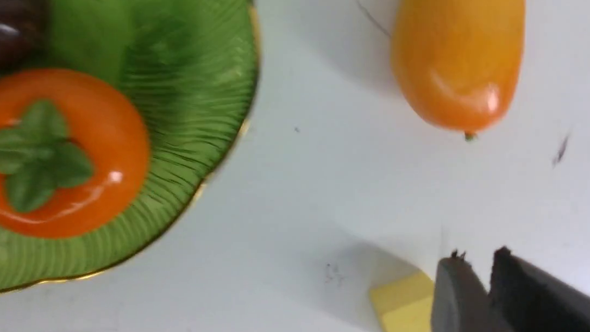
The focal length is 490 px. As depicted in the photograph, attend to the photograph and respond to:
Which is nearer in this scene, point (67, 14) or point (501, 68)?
point (501, 68)

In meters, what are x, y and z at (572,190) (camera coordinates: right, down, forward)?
(0.169, 0.015, 0.305)

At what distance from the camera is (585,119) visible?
304 millimetres

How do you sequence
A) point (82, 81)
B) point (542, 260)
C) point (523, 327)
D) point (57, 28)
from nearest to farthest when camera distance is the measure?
point (523, 327)
point (82, 81)
point (57, 28)
point (542, 260)

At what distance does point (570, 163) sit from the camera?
0.999 feet

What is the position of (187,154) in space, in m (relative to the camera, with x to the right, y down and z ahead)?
(-0.060, -0.007, 0.273)

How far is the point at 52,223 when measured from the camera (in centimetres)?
21.4

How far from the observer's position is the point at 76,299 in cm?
29.1

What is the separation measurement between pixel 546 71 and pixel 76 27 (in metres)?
0.273

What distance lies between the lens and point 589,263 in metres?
0.308

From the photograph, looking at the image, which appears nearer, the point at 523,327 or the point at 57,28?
the point at 523,327

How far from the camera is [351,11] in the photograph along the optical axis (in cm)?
29.5

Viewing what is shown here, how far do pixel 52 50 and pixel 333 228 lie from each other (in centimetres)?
18.6

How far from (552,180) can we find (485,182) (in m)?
0.041

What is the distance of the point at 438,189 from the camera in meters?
0.300

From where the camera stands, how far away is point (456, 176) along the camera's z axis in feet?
0.986

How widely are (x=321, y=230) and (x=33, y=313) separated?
179mm

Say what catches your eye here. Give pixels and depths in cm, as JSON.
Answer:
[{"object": "yellow cube", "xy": [404, 313], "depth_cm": 26.8}]
